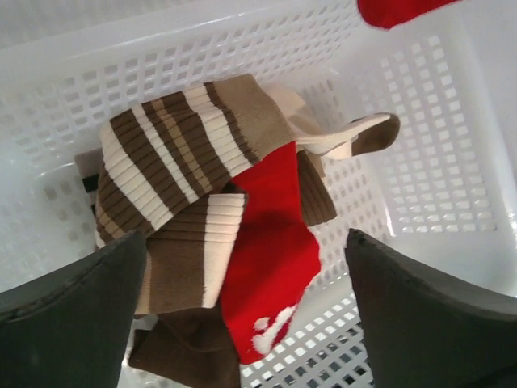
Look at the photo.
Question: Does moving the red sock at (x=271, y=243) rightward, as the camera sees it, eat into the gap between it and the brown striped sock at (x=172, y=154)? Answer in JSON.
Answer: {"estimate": "no"}

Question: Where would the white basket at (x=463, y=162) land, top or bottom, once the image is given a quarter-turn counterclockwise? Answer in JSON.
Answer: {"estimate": "top"}

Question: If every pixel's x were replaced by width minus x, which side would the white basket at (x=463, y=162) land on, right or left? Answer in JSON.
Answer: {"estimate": "left"}

